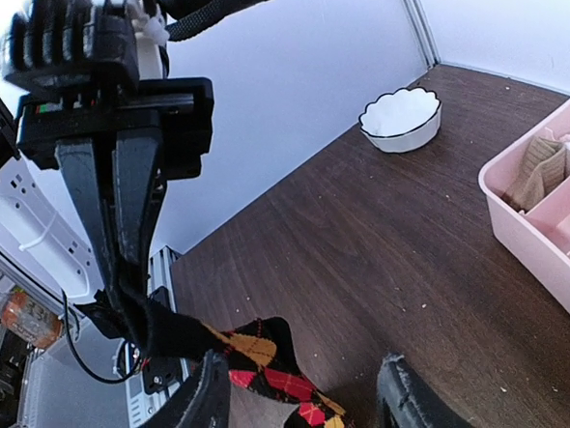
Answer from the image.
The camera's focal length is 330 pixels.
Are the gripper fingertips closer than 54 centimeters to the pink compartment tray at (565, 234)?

yes

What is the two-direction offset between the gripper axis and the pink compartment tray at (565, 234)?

right by 28.2 centimeters, then down by 5.7 centimeters

